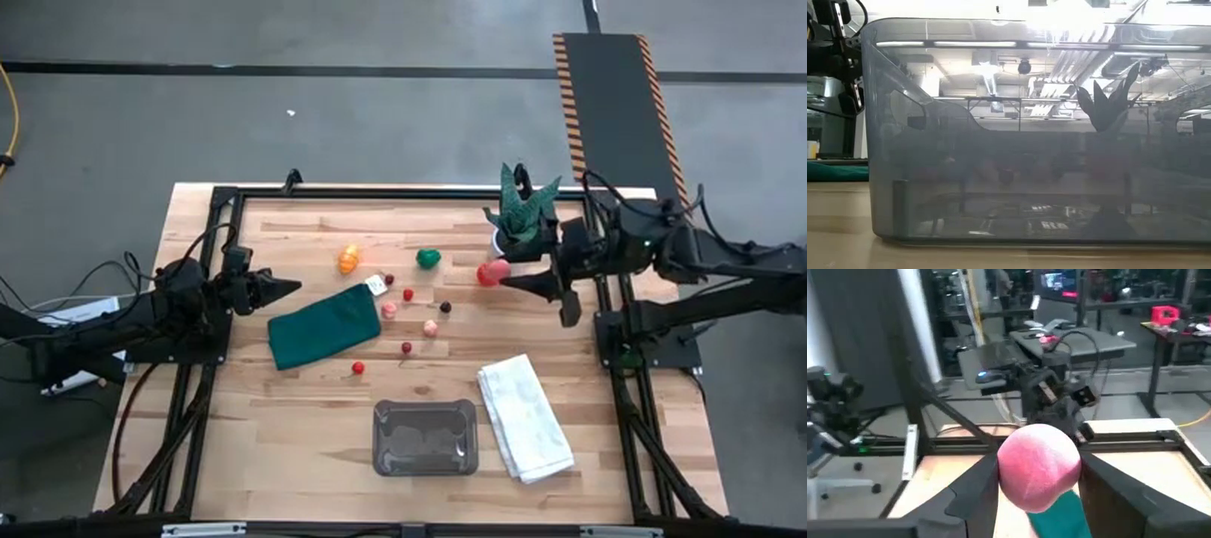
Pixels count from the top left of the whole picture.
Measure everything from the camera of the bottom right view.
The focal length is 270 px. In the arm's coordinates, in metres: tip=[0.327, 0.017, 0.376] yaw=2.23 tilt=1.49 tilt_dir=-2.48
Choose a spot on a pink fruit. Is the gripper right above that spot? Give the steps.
Pink fruit: at (1038, 467)
Spot straight below the gripper: (1042, 463)
Offset right in the image ≈ -0.002 m
Offset up in the image ≈ -0.010 m
Image right, in the arm's axes = (cos(yaw), sin(yaw)) = (cos(2.23), sin(2.23)) = (-0.612, 0.790)
Image up, in the arm's axes = (-sin(yaw), cos(yaw)) = (-0.790, -0.612)
Move = offset right × image right + offset up × image up = -0.002 × (-0.612, 0.790) + (-0.010) × (-0.790, -0.612) = (0.009, 0.005) m
New position = tip + move = (0.327, 0.017) + (0.009, 0.005) = (0.336, 0.022) m
Length of the move = √(0.009² + 0.005²) = 0.010 m
Lined up (within 0.02 m)? 0.010 < 0.02, so yes
